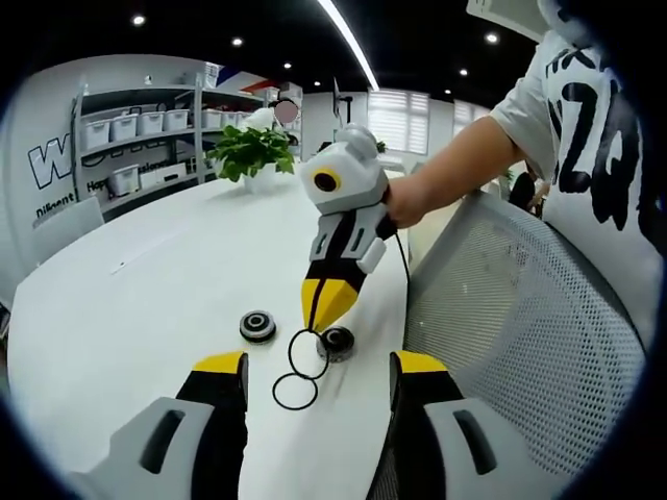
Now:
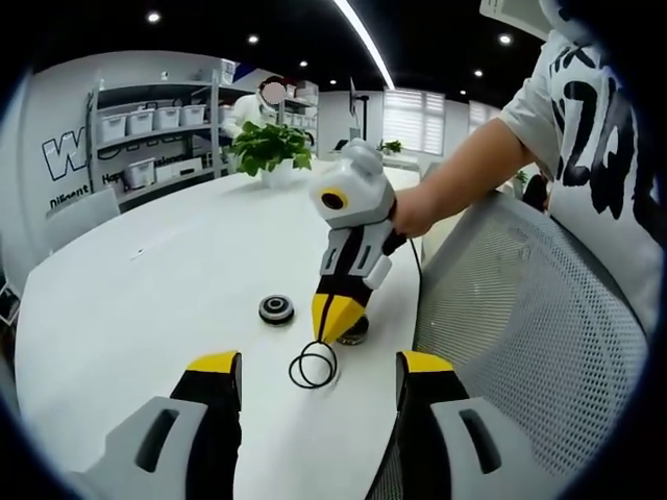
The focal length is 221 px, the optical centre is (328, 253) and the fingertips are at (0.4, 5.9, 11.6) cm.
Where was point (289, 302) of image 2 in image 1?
[270, 319]
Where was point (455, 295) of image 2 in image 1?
[445, 296]
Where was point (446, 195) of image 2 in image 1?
[437, 187]
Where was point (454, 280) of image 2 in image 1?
[444, 281]
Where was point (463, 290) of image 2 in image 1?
[452, 291]
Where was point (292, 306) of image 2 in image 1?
[273, 322]
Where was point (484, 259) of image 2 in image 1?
[473, 261]
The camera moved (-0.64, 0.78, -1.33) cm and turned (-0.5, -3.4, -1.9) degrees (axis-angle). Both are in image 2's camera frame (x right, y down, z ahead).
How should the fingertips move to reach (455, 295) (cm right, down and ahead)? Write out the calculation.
In image 1: (445, 296)
Lens distortion: too large to triangulate
Depth ≈ 26.3 cm
Right of the camera ≈ 17.5 cm
Down from the camera ≈ 5.8 cm
From the fingertips = (right, down, depth) − fingertips = (17.5, 5.8, 26.3) − (0.4, 5.9, 11.6) = (17.1, -0.1, 14.7) cm
Between the fingers? no
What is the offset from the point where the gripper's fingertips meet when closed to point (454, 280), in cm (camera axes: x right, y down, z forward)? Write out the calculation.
In image 1: (444, 281)
Lens distortion: too large to triangulate
Depth ≈ 28.4 cm
Right of the camera ≈ 18.6 cm
Down from the camera ≈ 4.0 cm
From the fingertips = (right, down, depth) − fingertips = (18.6, 4.0, 28.4) − (0.4, 5.9, 11.6) = (18.2, -1.9, 16.8) cm
Between the fingers? no
